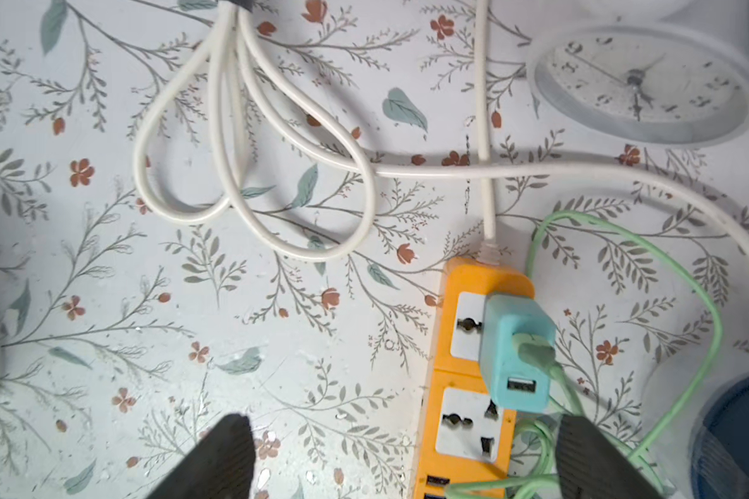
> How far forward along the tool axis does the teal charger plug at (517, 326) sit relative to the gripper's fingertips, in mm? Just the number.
83
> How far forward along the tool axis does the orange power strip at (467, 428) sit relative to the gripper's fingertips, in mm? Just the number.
96
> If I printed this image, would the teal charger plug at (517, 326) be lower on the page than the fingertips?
no
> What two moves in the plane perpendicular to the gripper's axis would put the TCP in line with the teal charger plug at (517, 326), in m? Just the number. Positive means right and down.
(+0.049, +0.042)
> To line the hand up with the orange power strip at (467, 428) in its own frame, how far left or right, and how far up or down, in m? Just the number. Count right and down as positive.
(+0.033, +0.122)
